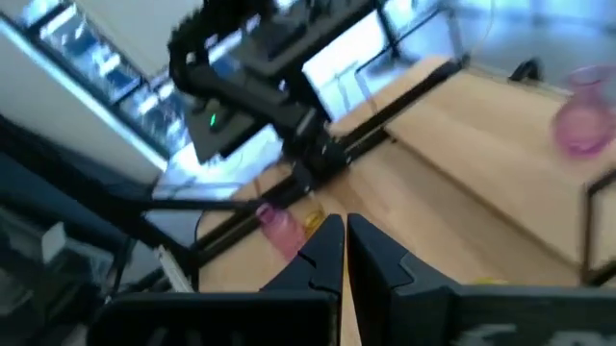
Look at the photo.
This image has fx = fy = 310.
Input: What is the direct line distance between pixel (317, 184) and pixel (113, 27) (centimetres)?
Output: 308.3cm
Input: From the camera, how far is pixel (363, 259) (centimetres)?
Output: 7.6cm
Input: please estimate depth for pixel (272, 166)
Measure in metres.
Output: 0.832m
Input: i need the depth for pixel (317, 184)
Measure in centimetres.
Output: 67.6cm
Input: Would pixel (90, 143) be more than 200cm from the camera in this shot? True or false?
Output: true
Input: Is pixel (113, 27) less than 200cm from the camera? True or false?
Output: false
